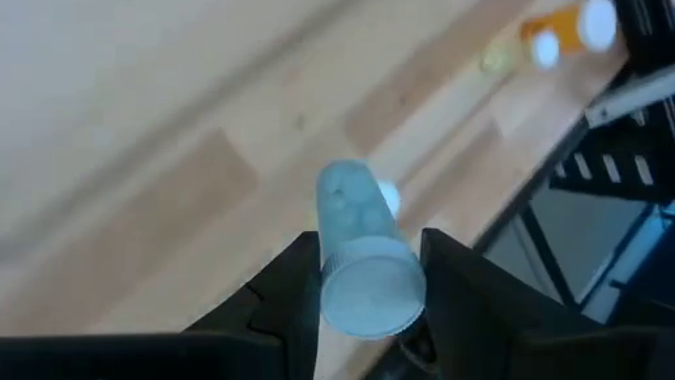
How far into the scene is point x=377, y=307, counting from the camera in inches? Answer in JSON.
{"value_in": 3.8}

How far off is point x=396, y=246 from whoever took this picture in inches? Answer in JSON.
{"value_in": 3.8}

Tell me which of point x=112, y=92 and point x=474, y=123 sits nearer to the lens. Answer in JSON.
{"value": "point x=112, y=92"}

Point x=440, y=212 is it farther from camera than point x=72, y=308? Answer in JSON.
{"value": true}

How far is point x=112, y=92 from point x=396, y=246 in inches? Answer in JSON.
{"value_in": 6.9}

distance from camera to point x=38, y=247 in inches? Answer in JSON.
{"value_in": 9.2}

